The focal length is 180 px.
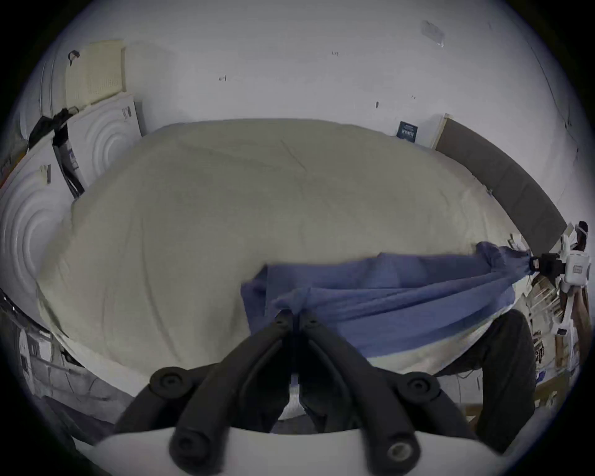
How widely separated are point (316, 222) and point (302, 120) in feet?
2.815

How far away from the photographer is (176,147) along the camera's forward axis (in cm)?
48.0

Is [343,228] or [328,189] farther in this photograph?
[328,189]

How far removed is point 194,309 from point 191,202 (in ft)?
0.675

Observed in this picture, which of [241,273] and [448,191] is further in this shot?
[448,191]

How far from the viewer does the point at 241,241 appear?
246 mm

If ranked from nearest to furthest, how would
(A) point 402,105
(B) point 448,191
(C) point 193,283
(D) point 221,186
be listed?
(C) point 193,283
(D) point 221,186
(B) point 448,191
(A) point 402,105

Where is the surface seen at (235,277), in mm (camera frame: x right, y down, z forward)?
(-78, 48, 209)

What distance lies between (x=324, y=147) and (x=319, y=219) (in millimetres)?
363

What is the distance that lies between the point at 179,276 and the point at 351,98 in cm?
122.6

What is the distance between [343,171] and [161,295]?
44.7 cm

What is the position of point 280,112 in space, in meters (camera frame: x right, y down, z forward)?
(-0.107, -0.768, 0.887)

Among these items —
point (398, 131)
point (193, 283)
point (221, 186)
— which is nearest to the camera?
point (193, 283)

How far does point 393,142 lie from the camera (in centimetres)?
79.1

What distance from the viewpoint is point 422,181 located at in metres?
0.474

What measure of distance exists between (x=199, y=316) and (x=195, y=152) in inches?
19.17

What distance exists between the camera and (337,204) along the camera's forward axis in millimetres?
322

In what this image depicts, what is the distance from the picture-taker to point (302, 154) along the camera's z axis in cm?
45.8

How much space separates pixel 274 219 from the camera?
28.1 centimetres

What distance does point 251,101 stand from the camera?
819 millimetres

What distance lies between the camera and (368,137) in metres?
0.748

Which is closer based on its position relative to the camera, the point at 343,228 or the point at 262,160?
the point at 343,228

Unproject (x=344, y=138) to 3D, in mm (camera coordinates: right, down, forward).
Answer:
(200, -430, 655)
